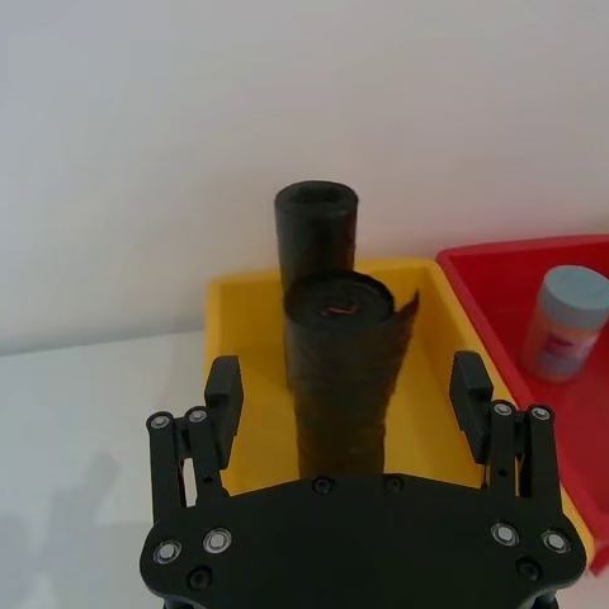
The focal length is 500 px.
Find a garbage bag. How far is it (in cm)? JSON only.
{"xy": [345, 367], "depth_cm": 20.8}
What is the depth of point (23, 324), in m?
0.41
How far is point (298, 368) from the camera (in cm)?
22.2
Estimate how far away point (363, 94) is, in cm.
35.3
